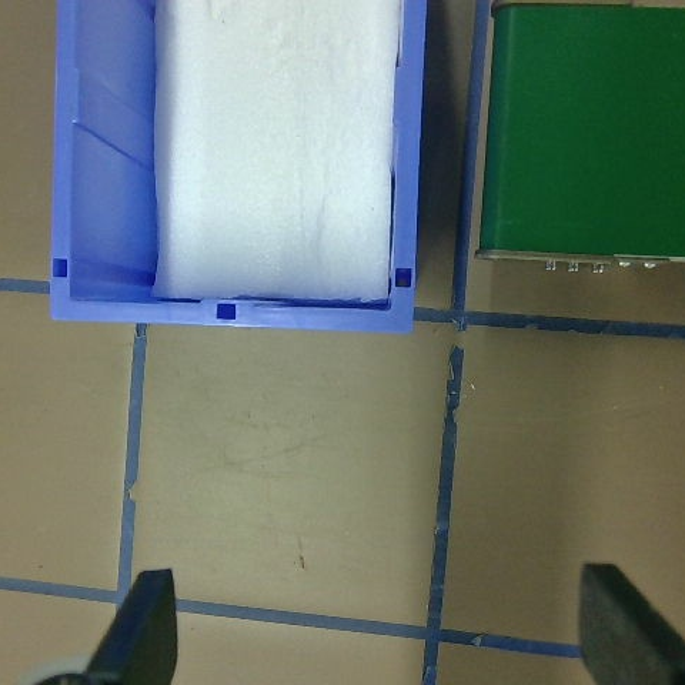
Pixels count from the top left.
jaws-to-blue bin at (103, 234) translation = Left: 0.147 m, up: 0.097 m, forward: 0.256 m.
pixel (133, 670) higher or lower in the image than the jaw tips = Lower.
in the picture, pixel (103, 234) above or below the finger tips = Above.
